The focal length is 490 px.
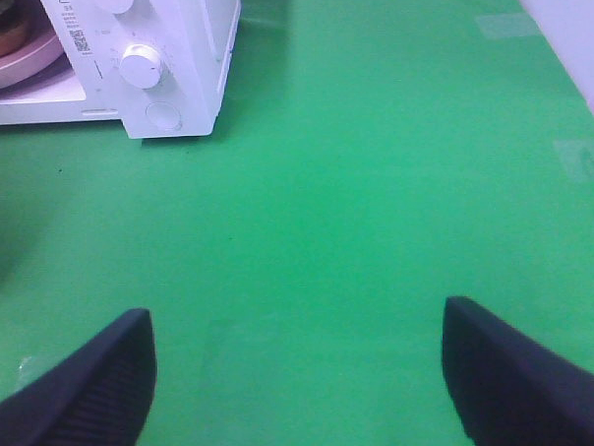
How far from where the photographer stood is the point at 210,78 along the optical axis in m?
0.504

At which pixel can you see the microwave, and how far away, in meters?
(173,57), 0.444 meters

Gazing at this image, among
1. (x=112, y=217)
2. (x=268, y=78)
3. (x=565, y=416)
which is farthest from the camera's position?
(x=268, y=78)

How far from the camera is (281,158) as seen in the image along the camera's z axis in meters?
0.513

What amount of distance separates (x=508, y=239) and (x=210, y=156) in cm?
30.2

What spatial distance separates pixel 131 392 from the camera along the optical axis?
103mm

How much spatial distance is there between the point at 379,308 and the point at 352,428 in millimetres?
95

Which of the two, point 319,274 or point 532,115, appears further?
point 532,115

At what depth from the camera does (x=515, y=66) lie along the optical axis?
0.586 meters

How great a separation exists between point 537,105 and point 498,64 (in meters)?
0.083

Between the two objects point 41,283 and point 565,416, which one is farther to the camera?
point 41,283

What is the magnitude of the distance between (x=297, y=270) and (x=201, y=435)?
14.8cm

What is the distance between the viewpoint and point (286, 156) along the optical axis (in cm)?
51.5

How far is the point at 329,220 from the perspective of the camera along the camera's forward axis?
0.458 m

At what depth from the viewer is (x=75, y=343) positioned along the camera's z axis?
0.399 meters

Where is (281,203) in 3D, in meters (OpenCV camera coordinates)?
(-0.015, -0.019, 0.474)

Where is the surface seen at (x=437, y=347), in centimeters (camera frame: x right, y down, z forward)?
(10.5, 9.3, 37.6)

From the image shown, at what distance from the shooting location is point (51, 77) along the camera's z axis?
55.8 cm
